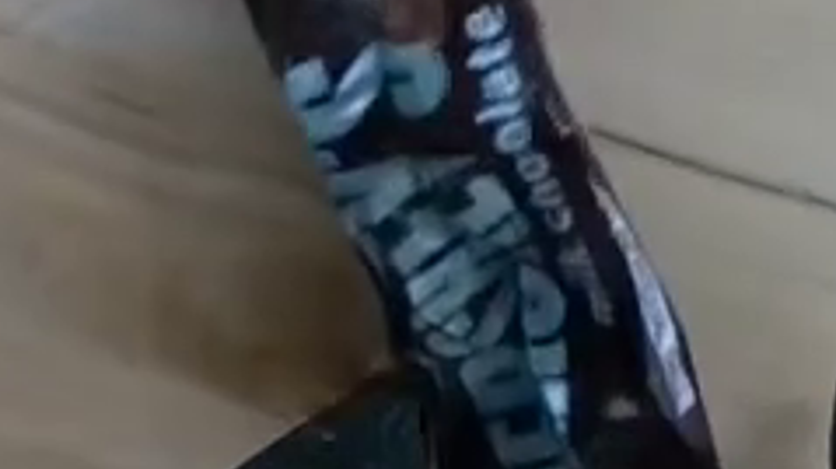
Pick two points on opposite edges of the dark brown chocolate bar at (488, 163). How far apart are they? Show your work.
True size ≈ 2.0 cm
Edges: (342, 220), (583, 126)
Size in the image = √((583 − 342)² + (220 − 126)²) = 259 px
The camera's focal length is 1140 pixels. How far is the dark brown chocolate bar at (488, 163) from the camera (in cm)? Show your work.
Distance from the camera = focal length × true size / size in the image = 1140 × 2.0 / 259 = 8.8 cm
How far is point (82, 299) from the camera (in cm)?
10.4
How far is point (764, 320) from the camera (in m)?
0.111
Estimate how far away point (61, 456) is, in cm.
10.9
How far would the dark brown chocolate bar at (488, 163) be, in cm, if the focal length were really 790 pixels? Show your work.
Distance from the camera = focal length × true size / size in the image = 790 × 2.0 / 259 = 6.1 cm
